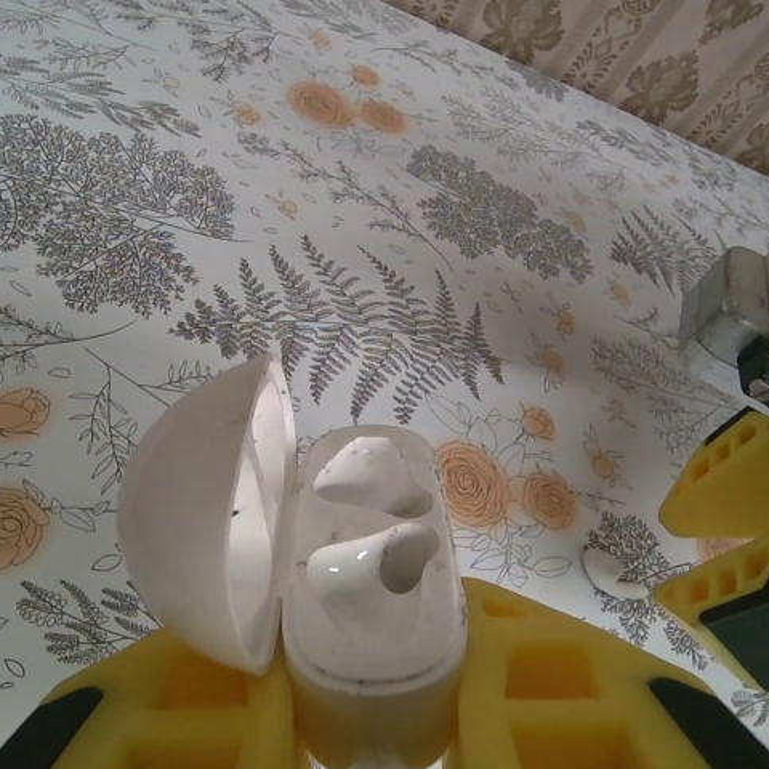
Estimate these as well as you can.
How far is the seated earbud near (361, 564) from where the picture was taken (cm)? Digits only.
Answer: 7.1
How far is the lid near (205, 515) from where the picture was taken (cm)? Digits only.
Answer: 6.0
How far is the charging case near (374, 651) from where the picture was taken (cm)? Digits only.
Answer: 6.2
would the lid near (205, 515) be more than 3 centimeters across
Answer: No
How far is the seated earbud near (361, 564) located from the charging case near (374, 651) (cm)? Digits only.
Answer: 1.1
